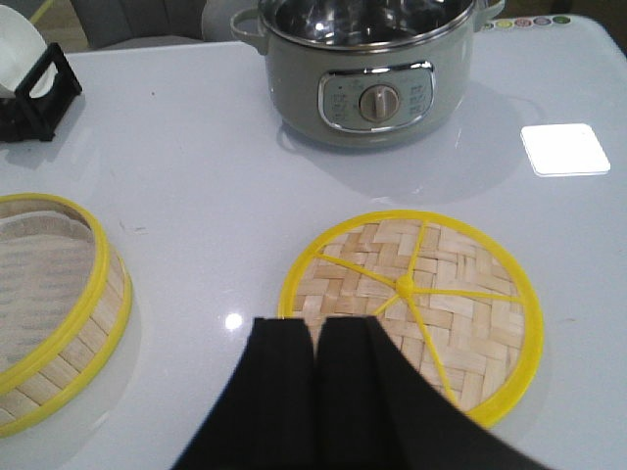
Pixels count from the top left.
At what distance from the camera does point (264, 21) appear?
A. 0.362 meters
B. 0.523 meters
B. 0.523 meters
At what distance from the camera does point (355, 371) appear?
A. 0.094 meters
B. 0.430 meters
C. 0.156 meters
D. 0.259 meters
A. 0.094 meters
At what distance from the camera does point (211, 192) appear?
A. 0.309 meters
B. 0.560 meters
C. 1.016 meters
B. 0.560 meters
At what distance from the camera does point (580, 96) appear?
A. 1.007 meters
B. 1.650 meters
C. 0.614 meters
C. 0.614 meters
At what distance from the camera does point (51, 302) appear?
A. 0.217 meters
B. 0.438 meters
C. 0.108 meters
B. 0.438 meters
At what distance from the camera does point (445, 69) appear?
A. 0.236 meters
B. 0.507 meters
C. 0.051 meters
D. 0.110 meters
B. 0.507 meters
